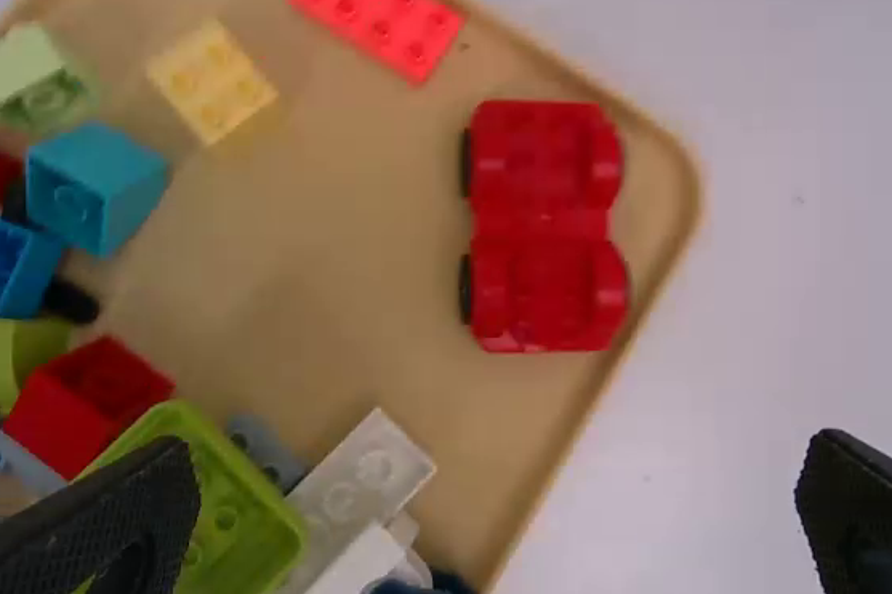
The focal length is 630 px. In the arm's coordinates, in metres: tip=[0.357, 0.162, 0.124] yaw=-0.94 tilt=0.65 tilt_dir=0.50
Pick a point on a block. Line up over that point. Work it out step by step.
Block: pixel (96, 183)
Going straight down, the gripper lands at: (461, 404)
Error right in the picture ≈ -0.124 m
Error up in the picture ≈ 0.076 m
Picture right, in the arm's axes = (cos(yaw), sin(yaw)) = (cos(-0.94), sin(-0.94)) = (0.590, -0.808)
Picture up, in the arm's axes = (-sin(yaw), cos(yaw)) = (0.808, 0.590)
Move = error right × picture right + error up × picture up = -0.124 × (0.590, -0.808) + 0.076 × (0.808, 0.590) = (-0.012, 0.145) m
New position = tip + move = (0.357, 0.162) + (-0.012, 0.145) = (0.345, 0.307) m
Distance to move = √((-0.012)² + 0.145²) = 0.145 m
Lined up already (within 0.02 m)? 0.145 ≥ 0.02, so no
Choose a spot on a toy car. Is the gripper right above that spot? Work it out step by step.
Toy car: pixel (542, 271)
Going straight down, the gripper lands at: (461, 404)
Error right in the picture ≈ 0.028 m
Error up in the picture ≈ 0.049 m
Picture right, in the arm's axes = (cos(yaw), sin(yaw)) = (cos(-0.94), sin(-0.94)) = (0.590, -0.808)
Picture up, in the arm's axes = (-sin(yaw), cos(yaw)) = (0.808, 0.590)
Move = error right × picture right + error up × picture up = 0.028 × (0.590, -0.808) + 0.049 × (0.808, 0.590) = (0.056, 0.006) m
New position = tip + move = (0.357, 0.162) + (0.056, 0.006) = (0.413, 0.168) m
Distance to move = √(0.056² + 0.006²) = 0.056 m
Lined up (within 0.02 m)? 0.056 ≥ 0.02, so no
